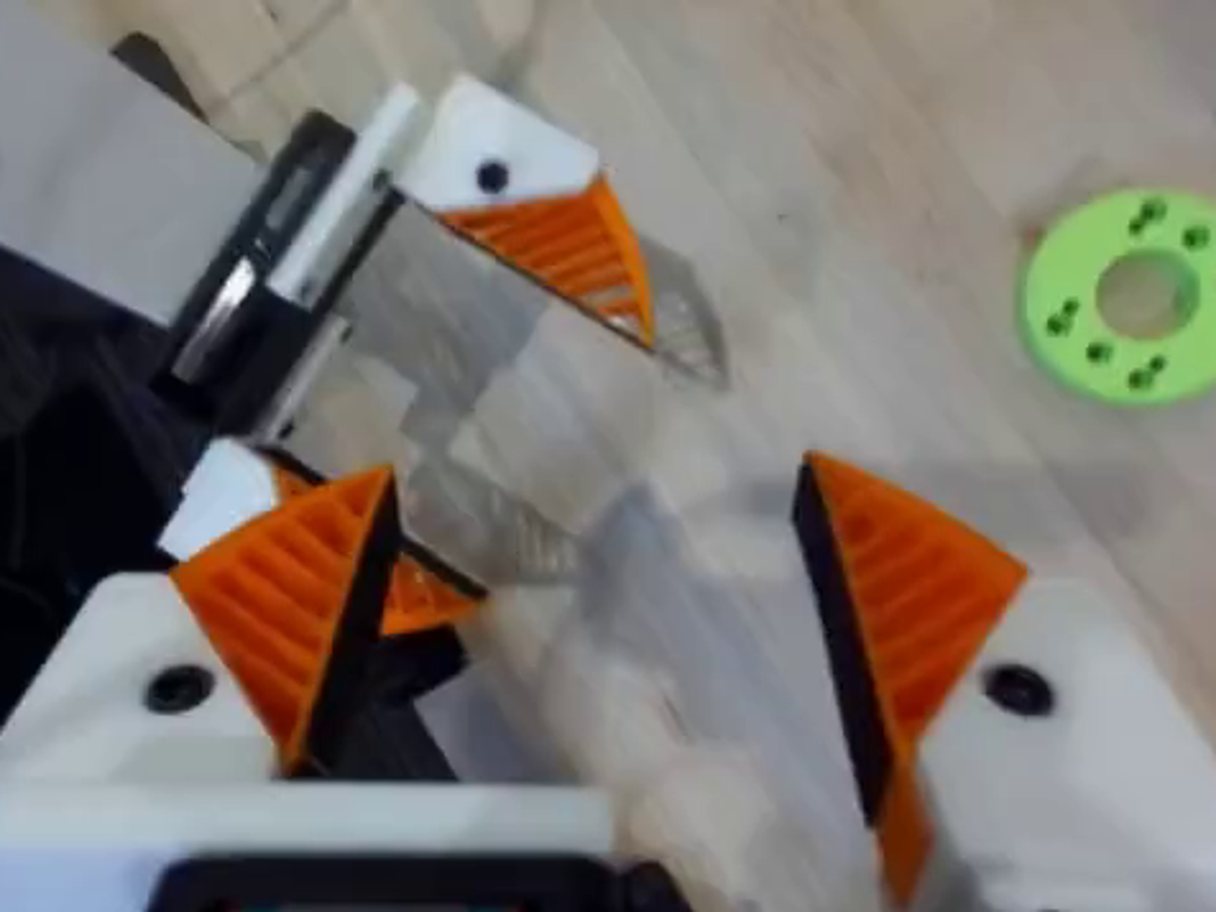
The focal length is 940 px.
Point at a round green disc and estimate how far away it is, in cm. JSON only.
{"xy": [1145, 292], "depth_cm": 39.0}
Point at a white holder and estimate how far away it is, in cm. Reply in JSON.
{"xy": [476, 157], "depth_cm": 27.8}
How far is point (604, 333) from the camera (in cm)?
44.7
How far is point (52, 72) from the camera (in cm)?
22.0
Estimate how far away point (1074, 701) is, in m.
0.107
